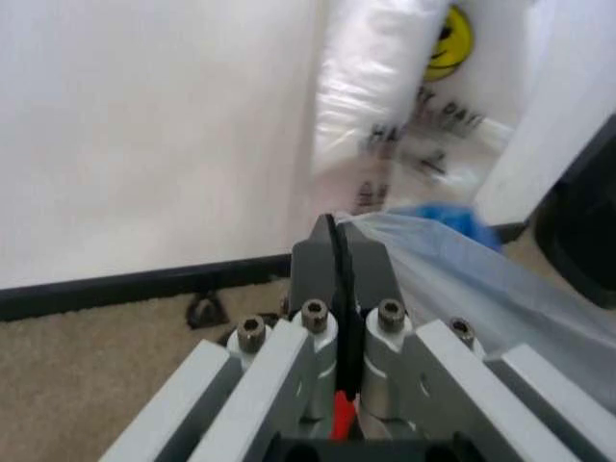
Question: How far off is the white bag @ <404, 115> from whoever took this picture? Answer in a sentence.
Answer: It's 32.8 centimeters away.

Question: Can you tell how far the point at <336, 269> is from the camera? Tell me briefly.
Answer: Somewhere near 11.3 centimeters.

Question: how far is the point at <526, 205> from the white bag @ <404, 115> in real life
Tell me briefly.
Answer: Looks like 52.7 centimeters.

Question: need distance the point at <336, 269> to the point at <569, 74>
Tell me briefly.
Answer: ~57.2 centimeters

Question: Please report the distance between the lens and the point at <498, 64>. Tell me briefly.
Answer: Depth: 35.4 centimeters.

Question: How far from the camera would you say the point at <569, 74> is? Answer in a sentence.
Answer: I'd estimate 47.8 centimeters.

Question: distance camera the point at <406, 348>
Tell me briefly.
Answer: 8.1 centimeters or so.

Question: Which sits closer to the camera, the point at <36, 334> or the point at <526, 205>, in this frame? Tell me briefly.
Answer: The point at <36, 334>, it seems.

